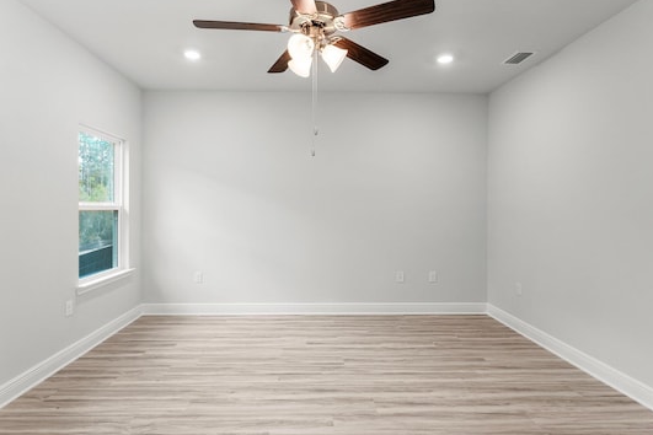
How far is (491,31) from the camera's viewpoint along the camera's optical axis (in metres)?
2.93

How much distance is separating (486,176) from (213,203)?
3.17 meters

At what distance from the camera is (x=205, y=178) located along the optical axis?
4386 millimetres

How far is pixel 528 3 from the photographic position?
8.30 ft

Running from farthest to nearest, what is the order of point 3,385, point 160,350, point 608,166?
point 160,350
point 608,166
point 3,385

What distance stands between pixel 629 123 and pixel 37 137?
4011mm

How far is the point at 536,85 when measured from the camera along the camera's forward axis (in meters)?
3.63

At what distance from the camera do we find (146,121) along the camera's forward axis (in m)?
4.34

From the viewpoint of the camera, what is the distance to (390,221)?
454cm

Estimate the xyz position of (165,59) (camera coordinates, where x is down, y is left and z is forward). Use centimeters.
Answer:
(-141, 144, 340)

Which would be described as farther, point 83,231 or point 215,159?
point 215,159

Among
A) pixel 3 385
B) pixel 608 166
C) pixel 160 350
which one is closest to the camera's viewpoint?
pixel 3 385

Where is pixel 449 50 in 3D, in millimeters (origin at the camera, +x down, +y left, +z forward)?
(-1413, -1037, 3291)

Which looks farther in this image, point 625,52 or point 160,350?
point 160,350

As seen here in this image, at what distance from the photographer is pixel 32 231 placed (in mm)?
2576

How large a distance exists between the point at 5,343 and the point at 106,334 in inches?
50.2

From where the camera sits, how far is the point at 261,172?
4431 millimetres

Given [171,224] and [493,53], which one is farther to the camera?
[171,224]

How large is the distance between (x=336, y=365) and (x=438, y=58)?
275 cm

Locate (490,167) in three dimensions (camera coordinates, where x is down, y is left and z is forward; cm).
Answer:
(-58, -188, 453)

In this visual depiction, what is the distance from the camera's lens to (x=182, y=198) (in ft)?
14.4

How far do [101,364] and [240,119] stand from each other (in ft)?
9.06

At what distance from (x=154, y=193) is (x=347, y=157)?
88.1 inches
